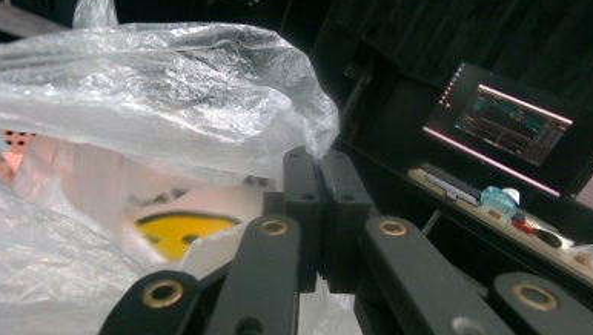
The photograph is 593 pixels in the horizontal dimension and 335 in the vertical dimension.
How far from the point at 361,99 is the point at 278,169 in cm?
208.6

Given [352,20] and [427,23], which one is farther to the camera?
[352,20]

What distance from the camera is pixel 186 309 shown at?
0.054 meters

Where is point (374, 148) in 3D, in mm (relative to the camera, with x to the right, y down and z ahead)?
(473, -118, 2057)

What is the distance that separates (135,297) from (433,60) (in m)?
2.130

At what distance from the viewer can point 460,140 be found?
1516 millimetres

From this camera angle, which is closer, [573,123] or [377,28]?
[573,123]

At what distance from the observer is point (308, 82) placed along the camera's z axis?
0.538 ft

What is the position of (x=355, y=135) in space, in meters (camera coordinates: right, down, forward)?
(0.378, -0.203, 2.158)

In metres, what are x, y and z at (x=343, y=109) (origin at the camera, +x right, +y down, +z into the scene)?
(0.297, -0.367, 2.135)

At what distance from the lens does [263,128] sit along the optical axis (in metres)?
0.145

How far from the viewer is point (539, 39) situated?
164.9cm

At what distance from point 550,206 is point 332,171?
5.616ft

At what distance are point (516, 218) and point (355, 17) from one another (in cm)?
156.5

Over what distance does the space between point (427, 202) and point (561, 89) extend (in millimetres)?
1064

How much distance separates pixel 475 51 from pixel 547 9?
1.106 ft

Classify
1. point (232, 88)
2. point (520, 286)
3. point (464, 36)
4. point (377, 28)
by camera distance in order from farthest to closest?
point (377, 28), point (464, 36), point (232, 88), point (520, 286)

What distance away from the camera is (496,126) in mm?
1435

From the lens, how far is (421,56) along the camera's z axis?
6.432 feet

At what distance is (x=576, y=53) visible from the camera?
5.162ft

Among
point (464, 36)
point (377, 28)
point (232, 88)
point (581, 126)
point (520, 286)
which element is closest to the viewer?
point (520, 286)

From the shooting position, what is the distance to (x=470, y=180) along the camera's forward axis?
5.229 feet
